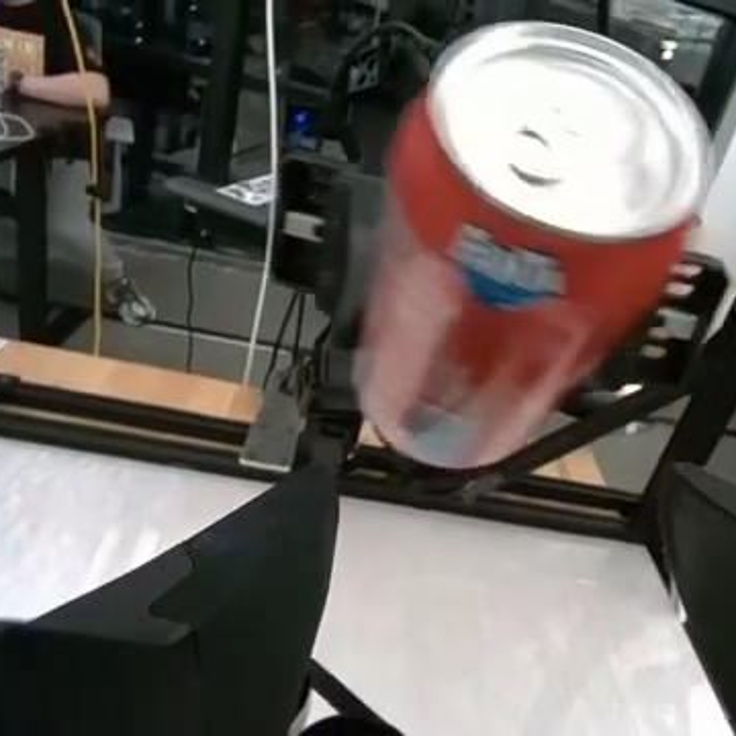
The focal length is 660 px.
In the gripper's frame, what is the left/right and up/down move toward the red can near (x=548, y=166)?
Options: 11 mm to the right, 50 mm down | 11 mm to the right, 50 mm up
11 mm to the right, 50 mm up
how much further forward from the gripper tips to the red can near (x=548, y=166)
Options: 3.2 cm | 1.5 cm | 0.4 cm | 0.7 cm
3.2 cm
